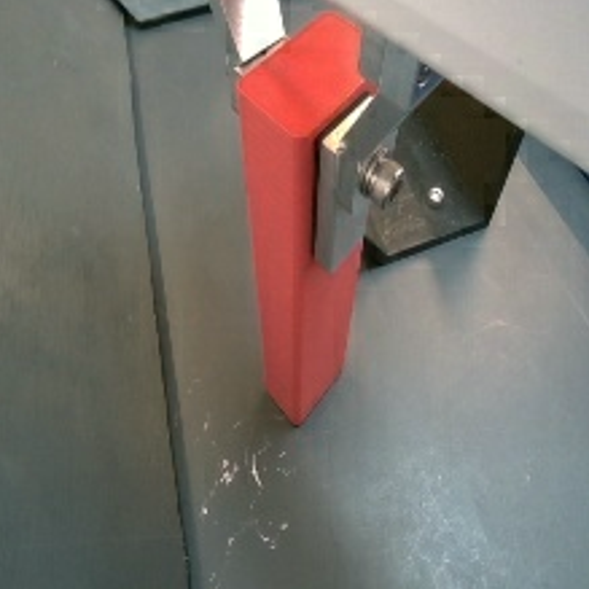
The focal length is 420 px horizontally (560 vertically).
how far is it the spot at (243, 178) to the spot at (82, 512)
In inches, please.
8.0
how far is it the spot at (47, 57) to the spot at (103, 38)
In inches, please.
3.1
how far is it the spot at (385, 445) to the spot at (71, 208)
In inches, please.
8.2
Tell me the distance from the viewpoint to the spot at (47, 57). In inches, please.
11.6
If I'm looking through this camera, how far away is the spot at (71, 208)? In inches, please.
9.6
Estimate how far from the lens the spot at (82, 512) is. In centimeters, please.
17.2
